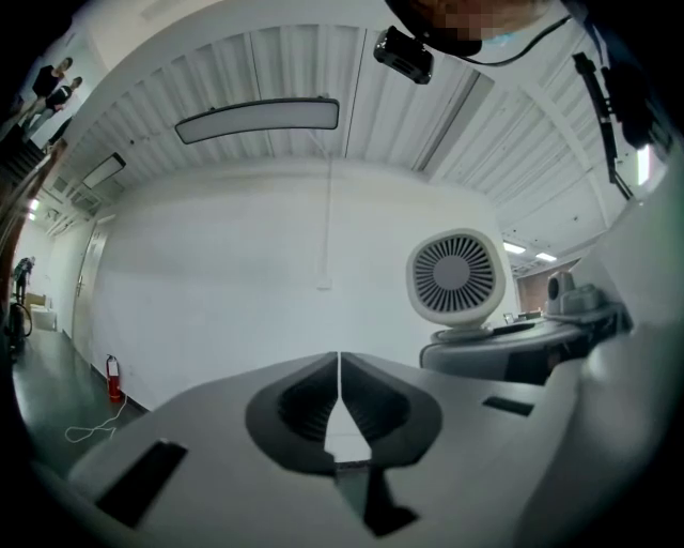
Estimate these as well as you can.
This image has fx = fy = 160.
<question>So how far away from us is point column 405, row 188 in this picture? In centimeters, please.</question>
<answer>About 133.3cm.</answer>
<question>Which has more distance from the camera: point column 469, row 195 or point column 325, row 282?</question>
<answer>Point column 469, row 195, it's more distant.</answer>
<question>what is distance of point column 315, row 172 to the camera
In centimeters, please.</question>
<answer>Roughly 126.5cm from the viewpoint.</answer>
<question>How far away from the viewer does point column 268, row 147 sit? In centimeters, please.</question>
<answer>The depth is 117.9cm.</answer>
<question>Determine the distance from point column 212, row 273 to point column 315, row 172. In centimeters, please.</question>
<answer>It comes to 115.4cm.</answer>
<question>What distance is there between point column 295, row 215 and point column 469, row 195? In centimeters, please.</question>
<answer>I'd say 192.8cm.</answer>
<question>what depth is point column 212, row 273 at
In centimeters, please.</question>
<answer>Roughly 94.7cm from the viewpoint.</answer>
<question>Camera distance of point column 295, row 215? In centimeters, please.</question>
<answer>Roughly 112.7cm.</answer>
